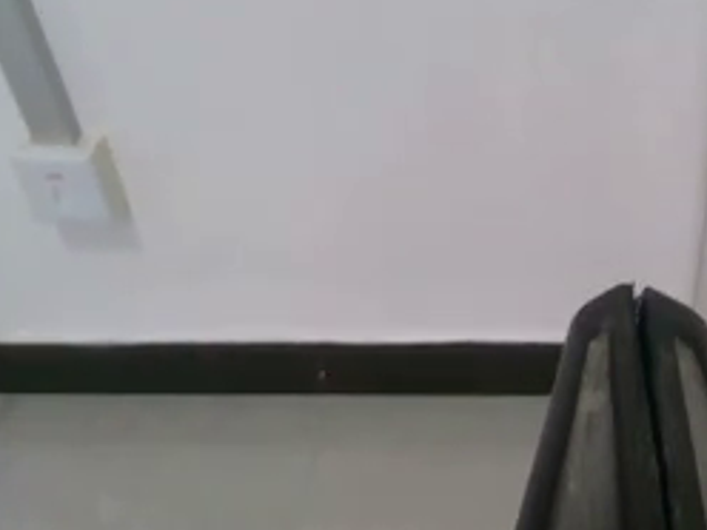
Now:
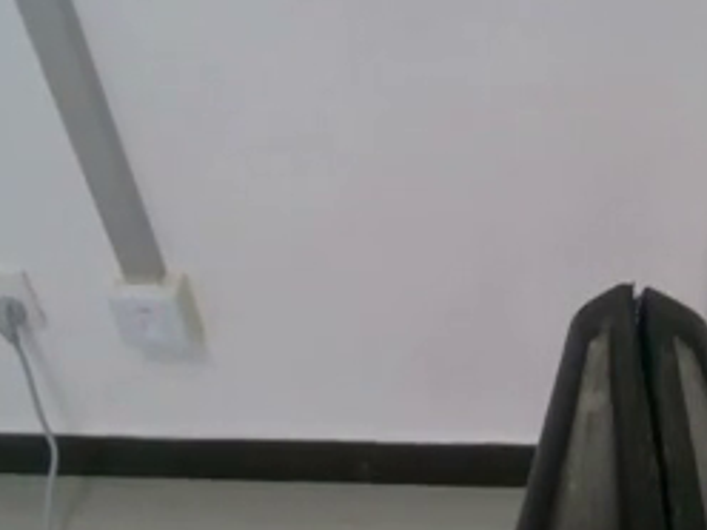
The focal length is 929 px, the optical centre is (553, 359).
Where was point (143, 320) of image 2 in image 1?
[55, 189]
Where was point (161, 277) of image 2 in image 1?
[75, 139]
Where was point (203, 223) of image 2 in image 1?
[120, 67]
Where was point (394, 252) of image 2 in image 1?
[342, 100]
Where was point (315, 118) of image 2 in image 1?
out of view
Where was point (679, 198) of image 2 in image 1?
[667, 24]
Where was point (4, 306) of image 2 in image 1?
out of view
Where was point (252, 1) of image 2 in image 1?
out of view
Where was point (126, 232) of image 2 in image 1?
[30, 77]
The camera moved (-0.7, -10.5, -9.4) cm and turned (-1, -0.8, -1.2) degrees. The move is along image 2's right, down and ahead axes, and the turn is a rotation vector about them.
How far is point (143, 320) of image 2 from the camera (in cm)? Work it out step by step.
In image 1: (55, 189)
Lens distortion: small
Without the rotation = (55, 189) rotated by (1, 0.8, 1.2) degrees = (74, 163)
Disparity in y = 163 - 320 = -157 px
Pixels from centre = 163 - 359 = -196 px
Depth = (focal length · move down - pixels from centre · move ahead) / disparity = (929 · (-10.5) - (-196) · (-9.4)) / (-157) = (-9754.5 - 1842.4) / (-157) = -11596.9 / (-157) = 73.9 cm
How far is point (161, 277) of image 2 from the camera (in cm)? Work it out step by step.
In image 1: (75, 139)
Lens distortion: small
Without the rotation = (75, 139) rotated by (1, 0.8, 1.2) degrees = (94, 114)
Disparity in y = 114 - 277 = -163 px
Pixels from centre = 114 - 359 = -245 px
Depth = (focal length · move down - pixels from centre · move ahead) / disparity = (929 · (-10.5) - (-245) · (-9.4)) / (-163) = (-9754.5 - 2303) / (-163) = -12057.5 / (-163) = 74.0 cm
